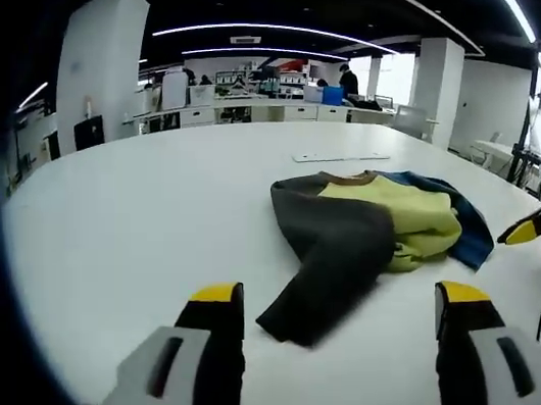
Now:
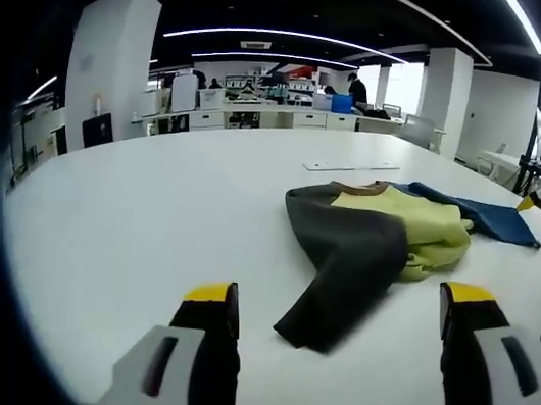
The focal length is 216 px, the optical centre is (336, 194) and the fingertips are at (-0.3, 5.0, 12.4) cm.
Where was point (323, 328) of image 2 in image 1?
[309, 321]
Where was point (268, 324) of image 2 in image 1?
[253, 318]
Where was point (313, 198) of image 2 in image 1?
[300, 189]
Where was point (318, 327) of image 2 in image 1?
[303, 321]
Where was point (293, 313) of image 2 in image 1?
[276, 307]
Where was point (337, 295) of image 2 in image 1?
[321, 287]
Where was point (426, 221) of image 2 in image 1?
[414, 210]
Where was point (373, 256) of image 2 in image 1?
[359, 246]
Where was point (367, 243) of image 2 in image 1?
[354, 233]
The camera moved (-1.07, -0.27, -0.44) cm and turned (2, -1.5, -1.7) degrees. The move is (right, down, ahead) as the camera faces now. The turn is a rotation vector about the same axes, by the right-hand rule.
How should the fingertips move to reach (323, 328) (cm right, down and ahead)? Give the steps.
In image 1: (309, 321)
Lens distortion: too large to triangulate
Estimated depth ≈ 15.3 cm
Right of the camera ≈ -1.0 cm
Down from the camera ≈ 11.0 cm
From the fingertips = (right, down, depth) - fingertips = (-1.0, 11.0, 15.3) - (-0.3, 5.0, 12.4) = (-0.7, 6.0, 2.9) cm
Would closing now pinch that exact spot? no
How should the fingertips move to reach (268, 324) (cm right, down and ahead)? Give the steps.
In image 1: (253, 318)
Lens distortion: too large to triangulate
Estimated depth ≈ 15.8 cm
Right of the camera ≈ -5.9 cm
Down from the camera ≈ 11.5 cm
From the fingertips = (right, down, depth) - fingertips = (-5.9, 11.5, 15.8) - (-0.3, 5.0, 12.4) = (-5.6, 6.5, 3.4) cm
Would closing now pinch that exact spot? no
